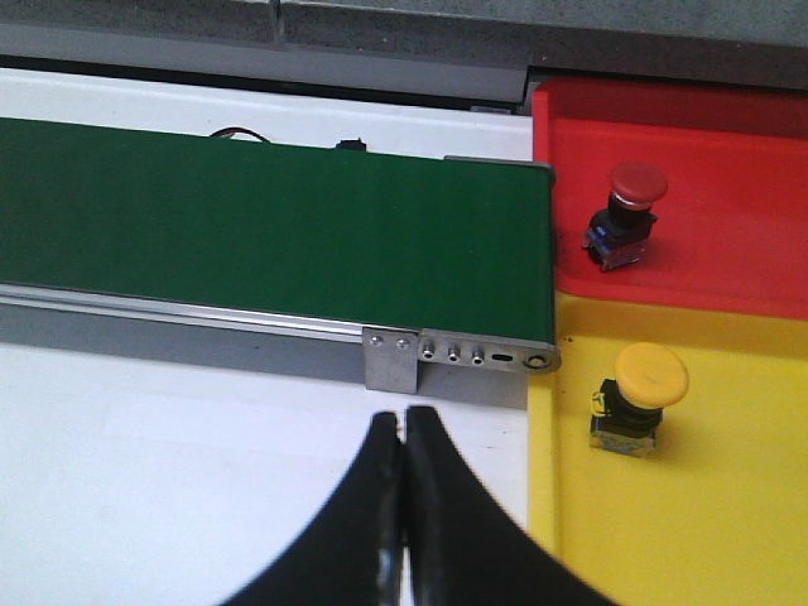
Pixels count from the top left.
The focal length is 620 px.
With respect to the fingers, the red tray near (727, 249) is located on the right.
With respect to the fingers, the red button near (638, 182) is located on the right.
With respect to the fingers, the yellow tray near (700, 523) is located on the right.
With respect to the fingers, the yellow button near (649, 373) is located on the right.
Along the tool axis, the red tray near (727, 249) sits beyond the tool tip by 363 mm.
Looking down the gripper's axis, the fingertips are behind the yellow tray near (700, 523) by 187 mm.
